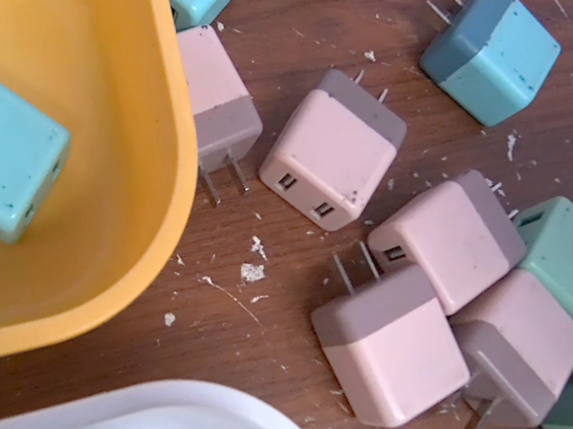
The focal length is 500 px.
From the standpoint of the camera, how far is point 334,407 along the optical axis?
0.201 meters

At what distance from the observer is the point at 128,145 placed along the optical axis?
0.581 ft

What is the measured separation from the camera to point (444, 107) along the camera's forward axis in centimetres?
26.9

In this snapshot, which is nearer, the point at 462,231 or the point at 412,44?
the point at 462,231

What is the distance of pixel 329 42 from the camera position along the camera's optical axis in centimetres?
25.1

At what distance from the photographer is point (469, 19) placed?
0.828 feet

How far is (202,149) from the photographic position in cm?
18.0

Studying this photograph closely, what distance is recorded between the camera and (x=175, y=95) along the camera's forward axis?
0.135m

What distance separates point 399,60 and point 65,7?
0.511 feet

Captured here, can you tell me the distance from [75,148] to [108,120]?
0.64 inches

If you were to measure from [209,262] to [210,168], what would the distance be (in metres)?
0.035

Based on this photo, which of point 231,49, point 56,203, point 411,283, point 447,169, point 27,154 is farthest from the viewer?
point 447,169

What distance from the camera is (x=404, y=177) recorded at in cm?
24.7

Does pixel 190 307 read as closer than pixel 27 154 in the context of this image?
No

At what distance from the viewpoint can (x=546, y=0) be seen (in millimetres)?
319

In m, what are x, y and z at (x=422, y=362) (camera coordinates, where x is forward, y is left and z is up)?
(0.193, -0.046, -0.051)

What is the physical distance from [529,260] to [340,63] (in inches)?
4.37

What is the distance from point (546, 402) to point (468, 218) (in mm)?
70

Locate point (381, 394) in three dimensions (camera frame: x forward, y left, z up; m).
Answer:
(0.184, -0.031, -0.060)

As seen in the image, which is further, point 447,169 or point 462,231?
point 447,169

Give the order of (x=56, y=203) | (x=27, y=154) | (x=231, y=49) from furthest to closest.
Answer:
(x=231, y=49)
(x=56, y=203)
(x=27, y=154)

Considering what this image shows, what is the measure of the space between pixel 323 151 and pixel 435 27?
116 millimetres

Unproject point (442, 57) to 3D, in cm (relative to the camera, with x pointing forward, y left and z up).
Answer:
(25.6, -6.6, 6.4)
